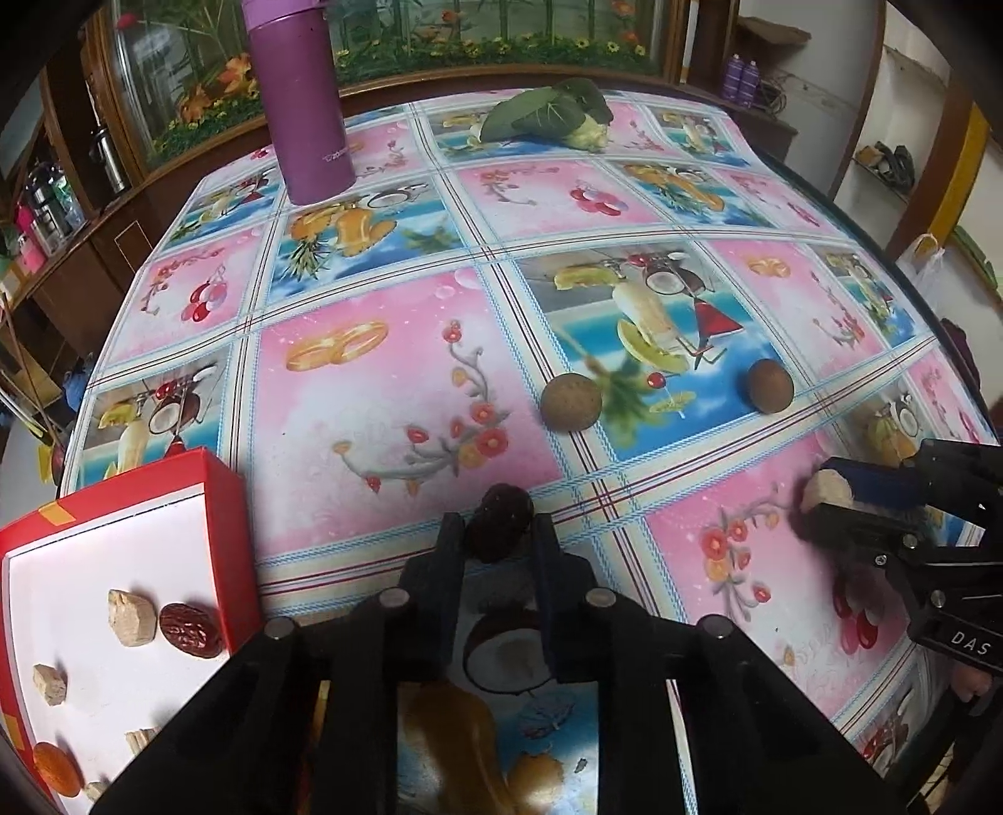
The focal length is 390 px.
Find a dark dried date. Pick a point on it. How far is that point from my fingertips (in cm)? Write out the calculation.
Where the fingertips would meet: at (497, 525), depth: about 13.1 cm
Dark dried date: at (500, 516), depth: about 11.7 cm
Ahead = object depth - fingertip depth = 11.7 - 13.1 = -1.4 cm
Right of the fingertips: about 0.1 cm
Down from the fingertips: about -0.6 cm
Total distance = sqrt(ahead^2 + right^2 + down^2) = sqrt((-1.4)^2 + 0.1^2 + (-0.6)^2) = 1.5 cm
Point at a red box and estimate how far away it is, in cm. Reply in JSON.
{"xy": [220, 502], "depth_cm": 10.7}
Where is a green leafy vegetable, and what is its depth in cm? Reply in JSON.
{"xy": [546, 116], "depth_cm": 28.5}
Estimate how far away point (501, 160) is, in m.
0.29
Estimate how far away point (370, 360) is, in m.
0.17
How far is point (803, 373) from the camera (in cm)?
16.6
